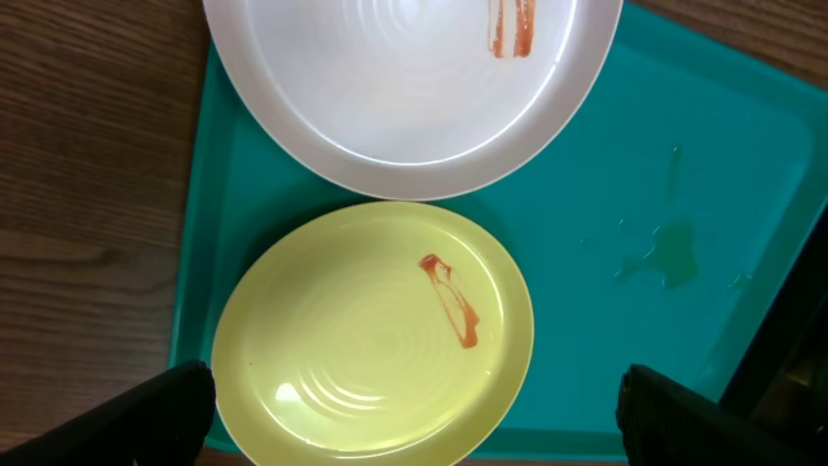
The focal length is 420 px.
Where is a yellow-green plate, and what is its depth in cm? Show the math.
Location: (371, 348)
Opposite edges: (216, 333), (532, 333)
Size in the image = 532 − 216 = 316 px
True size ≈ 18.4 cm
Distance from the camera = focal length × true size ÷ size in the image = 420 × 18.4 ÷ 316 = 24.5 cm
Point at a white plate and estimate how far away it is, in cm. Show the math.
Location: (378, 88)
Opposite edges: (242, 99), (582, 99)
Size in the image = 582 − 242 = 340 px
True size ≈ 16.8 cm
Distance from the camera = focal length × true size ÷ size in the image = 420 × 16.8 ÷ 340 = 20.8 cm
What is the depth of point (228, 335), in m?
0.22
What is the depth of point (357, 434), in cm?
27.5
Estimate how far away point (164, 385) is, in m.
0.08
